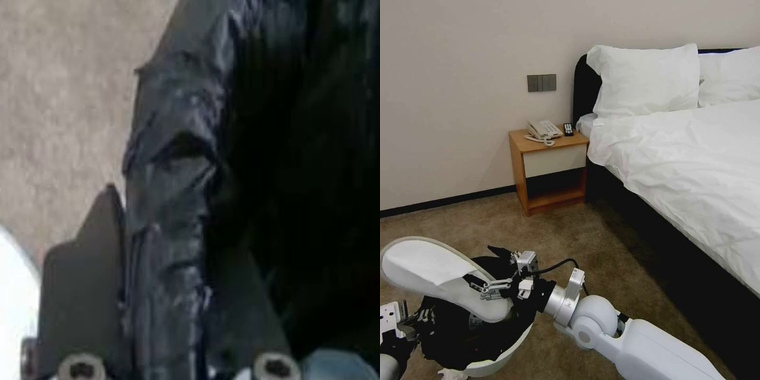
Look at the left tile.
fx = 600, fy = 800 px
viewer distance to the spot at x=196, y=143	11.7 cm
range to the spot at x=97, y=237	12.4 cm
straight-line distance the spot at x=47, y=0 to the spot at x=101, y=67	10.9 cm
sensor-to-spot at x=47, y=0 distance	80.5 cm
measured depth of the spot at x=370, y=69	15.7 cm
